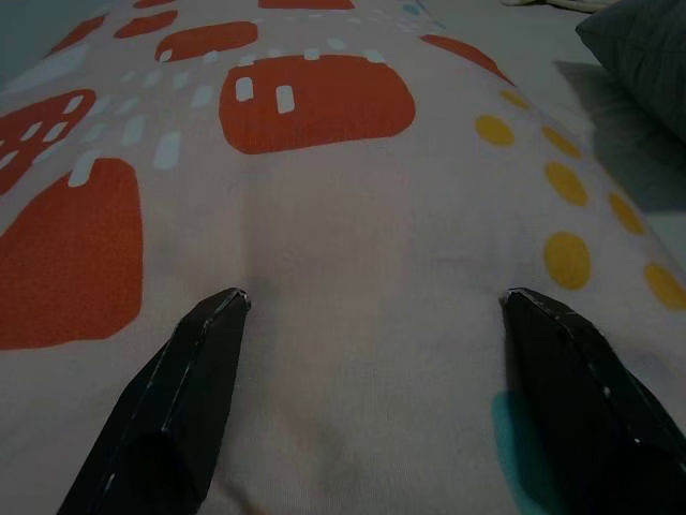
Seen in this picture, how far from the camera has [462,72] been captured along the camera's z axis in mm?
175

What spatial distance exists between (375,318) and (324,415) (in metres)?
0.025

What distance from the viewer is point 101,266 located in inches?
4.29

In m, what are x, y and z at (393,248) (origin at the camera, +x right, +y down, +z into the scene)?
(0.012, -0.003, 0.112)

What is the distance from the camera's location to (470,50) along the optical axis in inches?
8.90

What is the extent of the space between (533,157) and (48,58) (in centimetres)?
28.1

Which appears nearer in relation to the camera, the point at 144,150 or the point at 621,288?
the point at 621,288

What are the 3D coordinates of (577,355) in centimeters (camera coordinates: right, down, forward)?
(4.1, 1.7, 7.8)

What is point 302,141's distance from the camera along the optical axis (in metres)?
0.131

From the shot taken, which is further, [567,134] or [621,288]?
[567,134]

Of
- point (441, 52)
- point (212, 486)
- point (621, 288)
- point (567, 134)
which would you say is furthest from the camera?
point (441, 52)

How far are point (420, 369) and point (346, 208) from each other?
0.045 metres

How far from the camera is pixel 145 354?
0.327 feet

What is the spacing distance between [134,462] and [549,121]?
16.9 cm

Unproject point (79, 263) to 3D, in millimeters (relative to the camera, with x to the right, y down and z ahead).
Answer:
(-66, 1, 108)

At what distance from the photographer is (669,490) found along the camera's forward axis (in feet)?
0.214

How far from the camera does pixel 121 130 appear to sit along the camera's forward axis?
153mm

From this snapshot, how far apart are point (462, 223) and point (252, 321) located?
0.060 metres

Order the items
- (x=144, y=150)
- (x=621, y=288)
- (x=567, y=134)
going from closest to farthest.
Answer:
(x=621, y=288), (x=144, y=150), (x=567, y=134)

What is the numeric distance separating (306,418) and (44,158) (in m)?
0.129

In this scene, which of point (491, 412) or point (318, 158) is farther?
point (318, 158)

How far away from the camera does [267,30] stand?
216 mm

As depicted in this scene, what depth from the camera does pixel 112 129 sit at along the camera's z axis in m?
0.156
